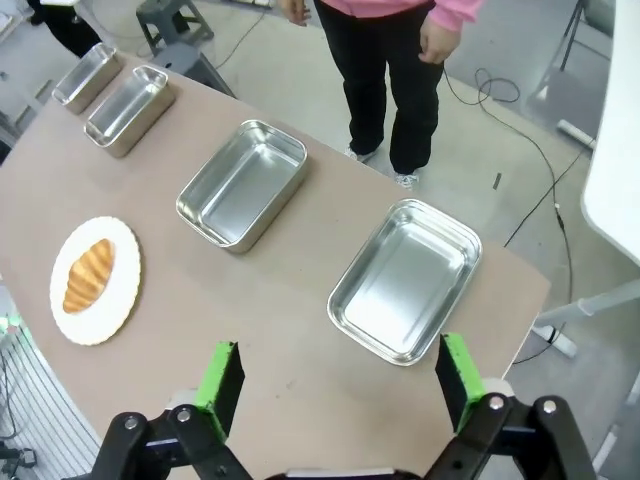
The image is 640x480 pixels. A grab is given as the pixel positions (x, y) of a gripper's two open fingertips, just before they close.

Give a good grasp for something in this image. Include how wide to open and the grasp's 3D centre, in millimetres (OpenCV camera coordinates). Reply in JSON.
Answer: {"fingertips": [[428, 303], [458, 323]], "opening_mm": 45, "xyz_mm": [149, 80, 416]}

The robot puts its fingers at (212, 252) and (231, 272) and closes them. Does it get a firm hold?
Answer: No

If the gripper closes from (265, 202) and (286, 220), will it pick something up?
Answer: Yes

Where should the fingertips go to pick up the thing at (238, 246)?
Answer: [[261, 202], [283, 229]]

